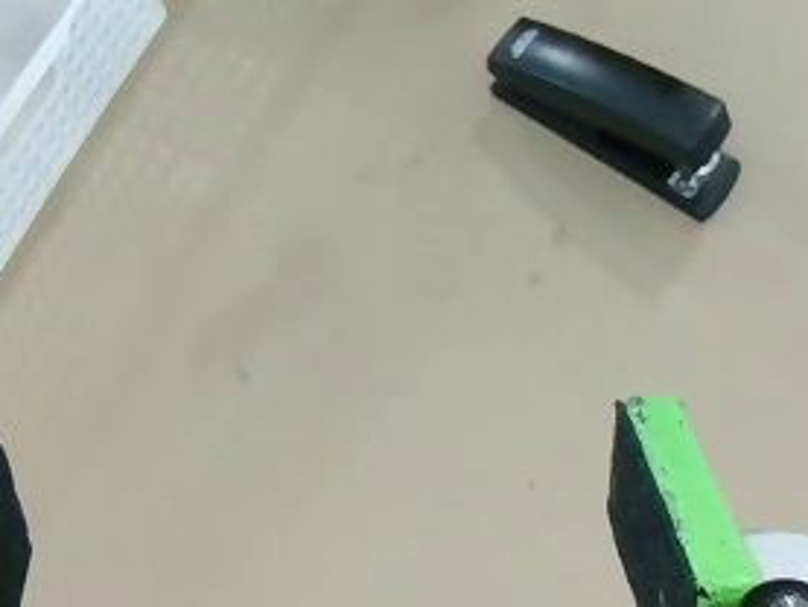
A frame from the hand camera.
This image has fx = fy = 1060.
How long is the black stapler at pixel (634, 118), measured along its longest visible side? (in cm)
approximately 11.8cm
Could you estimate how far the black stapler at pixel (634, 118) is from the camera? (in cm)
approximately 42.0cm
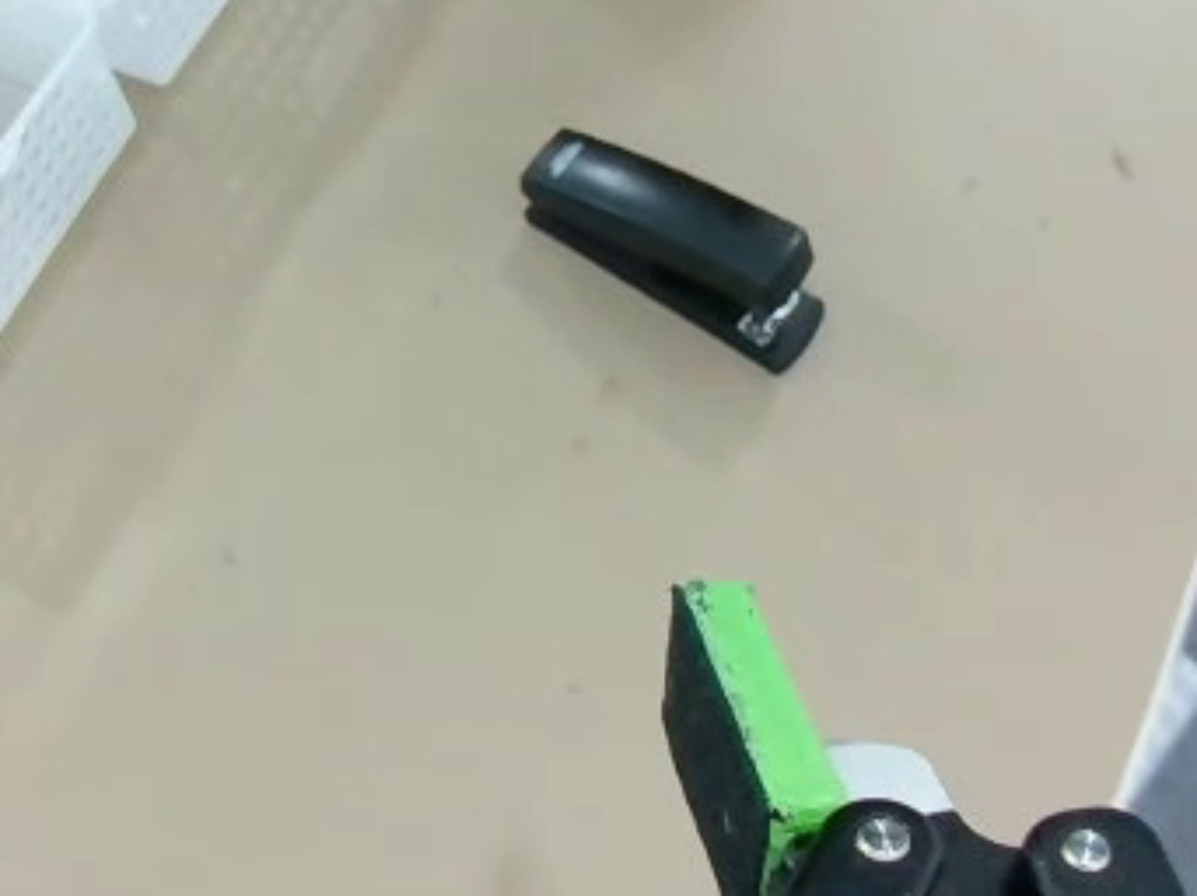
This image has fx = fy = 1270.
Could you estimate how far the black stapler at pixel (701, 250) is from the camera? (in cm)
approximately 42.0cm
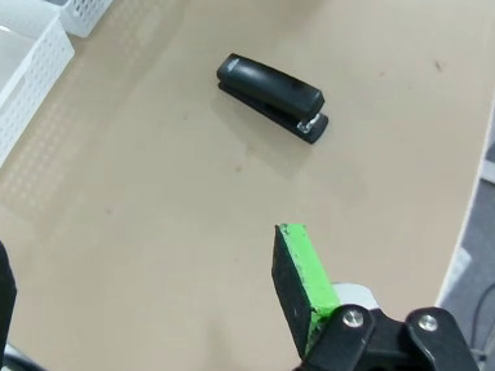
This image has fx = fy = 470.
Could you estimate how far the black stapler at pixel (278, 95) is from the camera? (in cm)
approximately 42.5cm
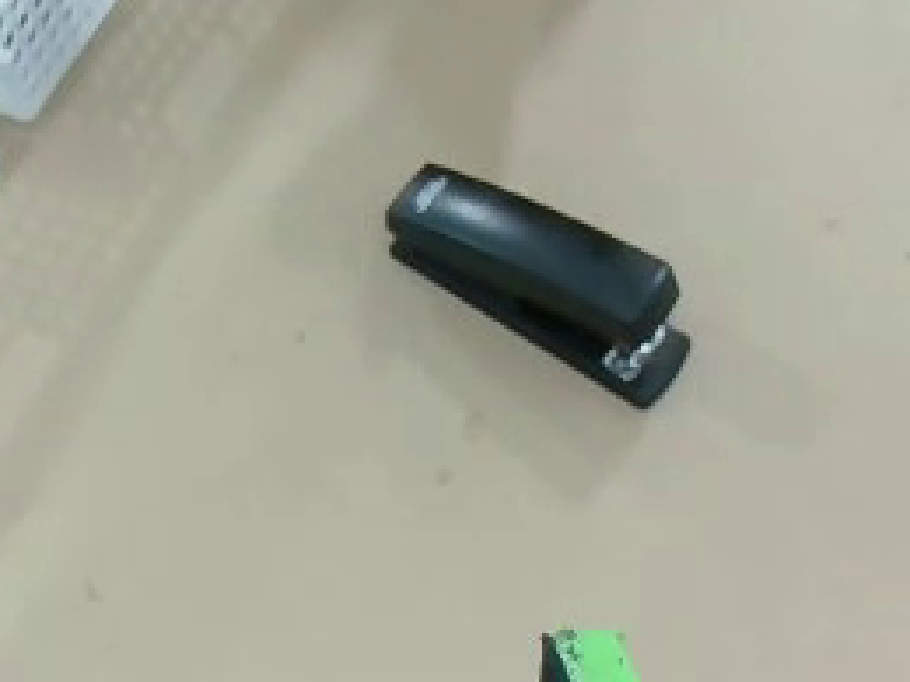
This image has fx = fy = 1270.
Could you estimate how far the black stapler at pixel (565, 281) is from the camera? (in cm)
approximately 41.9cm
